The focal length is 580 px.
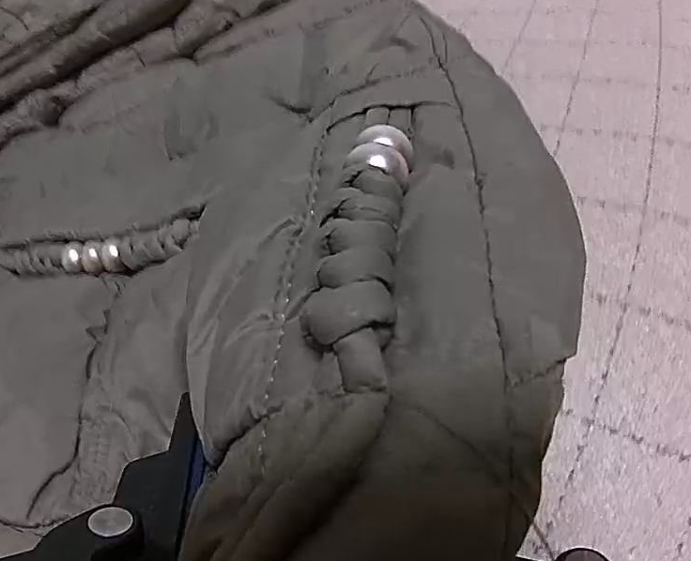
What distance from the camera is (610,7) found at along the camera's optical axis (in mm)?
246

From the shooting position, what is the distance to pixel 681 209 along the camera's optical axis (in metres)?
0.155

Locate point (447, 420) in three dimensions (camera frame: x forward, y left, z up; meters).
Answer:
(0.081, -0.015, -0.020)

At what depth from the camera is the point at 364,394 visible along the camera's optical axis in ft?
0.273

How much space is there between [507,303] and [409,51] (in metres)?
0.127

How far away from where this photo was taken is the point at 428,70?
0.589ft

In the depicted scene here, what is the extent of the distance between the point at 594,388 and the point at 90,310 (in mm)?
145

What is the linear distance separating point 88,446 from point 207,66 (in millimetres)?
198

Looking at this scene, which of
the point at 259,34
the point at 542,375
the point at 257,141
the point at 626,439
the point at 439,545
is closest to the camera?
the point at 439,545

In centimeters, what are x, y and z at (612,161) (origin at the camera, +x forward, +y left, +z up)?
(17.7, -9.1, 3.8)

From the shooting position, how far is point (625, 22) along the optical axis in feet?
0.761

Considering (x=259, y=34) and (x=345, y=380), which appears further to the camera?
(x=259, y=34)

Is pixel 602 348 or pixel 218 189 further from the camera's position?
pixel 218 189

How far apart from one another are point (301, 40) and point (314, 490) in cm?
20.2

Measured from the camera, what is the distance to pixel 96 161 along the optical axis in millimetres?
236

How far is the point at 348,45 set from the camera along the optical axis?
0.695 ft

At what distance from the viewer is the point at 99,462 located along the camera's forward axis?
0.125 metres

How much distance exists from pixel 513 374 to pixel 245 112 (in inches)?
6.27

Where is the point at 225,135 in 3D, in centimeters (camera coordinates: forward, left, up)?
(20.9, 4.4, 5.5)

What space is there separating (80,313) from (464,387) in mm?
126

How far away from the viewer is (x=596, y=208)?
0.168m

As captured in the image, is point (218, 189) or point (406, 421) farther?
point (218, 189)

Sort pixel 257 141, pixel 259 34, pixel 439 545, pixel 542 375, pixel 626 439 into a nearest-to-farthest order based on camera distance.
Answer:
pixel 439 545, pixel 542 375, pixel 626 439, pixel 257 141, pixel 259 34
